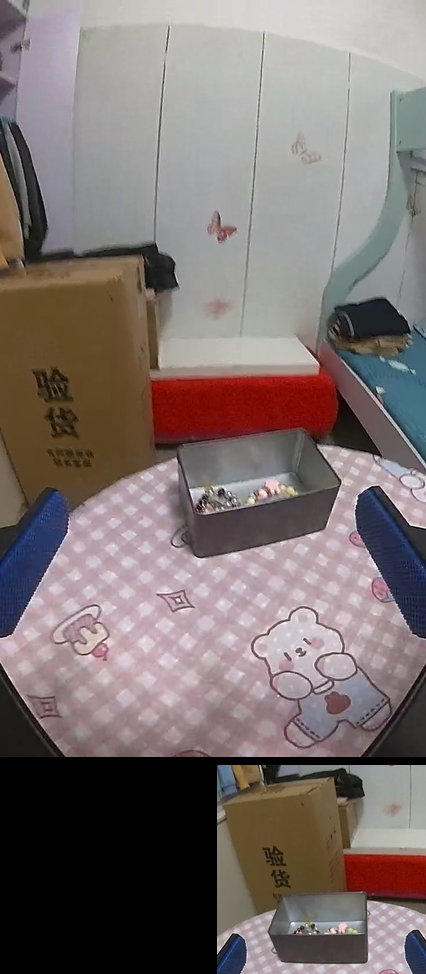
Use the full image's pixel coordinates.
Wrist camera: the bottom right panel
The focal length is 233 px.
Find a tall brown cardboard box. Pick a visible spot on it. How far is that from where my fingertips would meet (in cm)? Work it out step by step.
Where the fingertips would meet: at (324, 941), depth ≈ 12.9 cm
Tall brown cardboard box: at (290, 838), depth ≈ 96.1 cm
Ahead = object depth − fingertip depth = 96.1 − 12.9 = 83.2 cm
Right of the fingertips ≈ -13.9 cm
Down from the fingertips ≈ -20.1 cm
Distance = √(ahead² + right² + down²) = √(83.2² + (-13.9)² + (-20.1)²) = 86.7 cm
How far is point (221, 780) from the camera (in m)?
1.028
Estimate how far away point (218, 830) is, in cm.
99.1
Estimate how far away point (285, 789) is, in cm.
98.6
